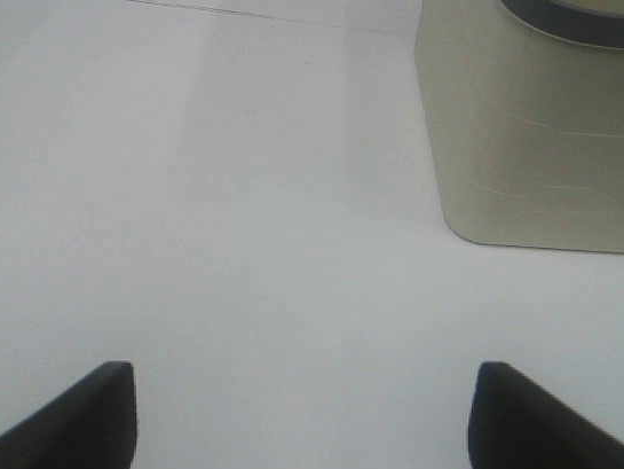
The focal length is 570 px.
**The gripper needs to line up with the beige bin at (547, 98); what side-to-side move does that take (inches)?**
Just about 5.7 in right.

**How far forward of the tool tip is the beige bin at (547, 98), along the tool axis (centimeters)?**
Around 23.7 cm to go.

